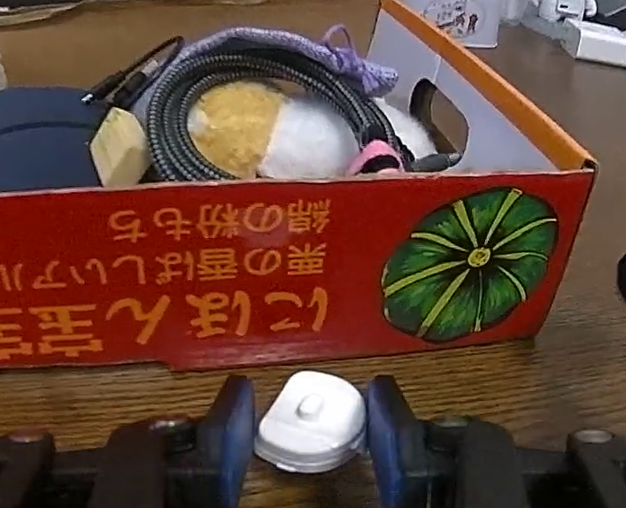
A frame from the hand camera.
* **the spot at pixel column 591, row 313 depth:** 25 centimeters
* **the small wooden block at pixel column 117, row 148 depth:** 24 centimeters
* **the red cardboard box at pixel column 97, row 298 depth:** 18 centimeters
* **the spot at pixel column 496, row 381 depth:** 21 centimeters
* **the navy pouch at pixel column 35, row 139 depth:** 26 centimeters
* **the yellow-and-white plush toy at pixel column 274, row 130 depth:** 26 centimeters
